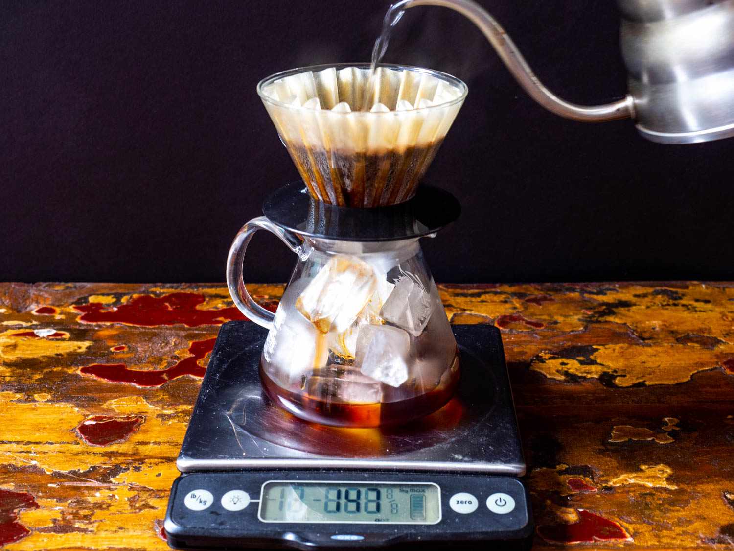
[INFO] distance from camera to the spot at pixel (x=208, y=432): 618 mm
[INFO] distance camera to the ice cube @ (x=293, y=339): 626 mm
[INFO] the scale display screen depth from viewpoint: 580 mm
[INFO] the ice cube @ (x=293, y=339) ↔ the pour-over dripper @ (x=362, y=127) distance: 128 mm
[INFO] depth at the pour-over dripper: 563 mm
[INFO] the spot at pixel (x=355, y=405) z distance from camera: 613 mm
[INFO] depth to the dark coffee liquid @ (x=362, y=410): 613 mm
